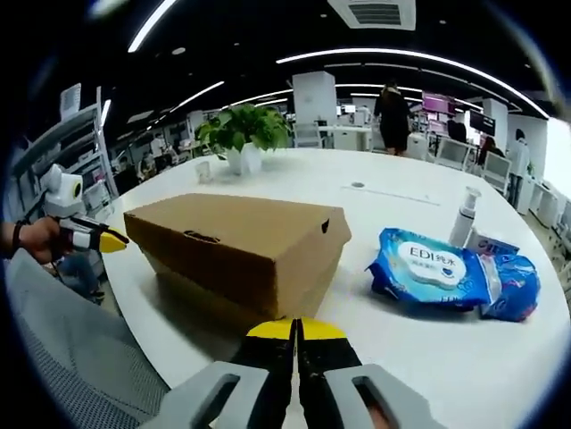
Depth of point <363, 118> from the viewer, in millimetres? 4539
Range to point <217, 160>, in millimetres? 1187
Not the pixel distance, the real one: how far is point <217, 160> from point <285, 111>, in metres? 5.112
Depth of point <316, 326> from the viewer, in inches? 3.6
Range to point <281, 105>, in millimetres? 5093
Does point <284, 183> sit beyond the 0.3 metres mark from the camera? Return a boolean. True
